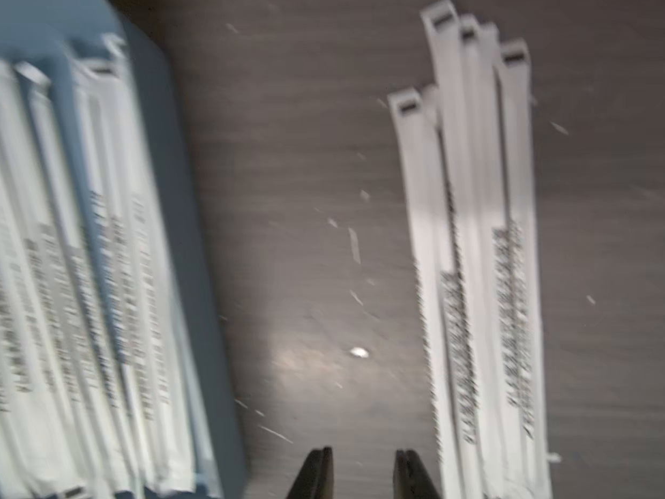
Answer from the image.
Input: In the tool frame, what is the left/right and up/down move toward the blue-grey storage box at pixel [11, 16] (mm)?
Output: left 154 millimeters, up 106 millimeters
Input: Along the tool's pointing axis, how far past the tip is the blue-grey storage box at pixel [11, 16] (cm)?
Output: around 11.4 centimeters
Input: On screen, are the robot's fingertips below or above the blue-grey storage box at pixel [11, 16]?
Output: below
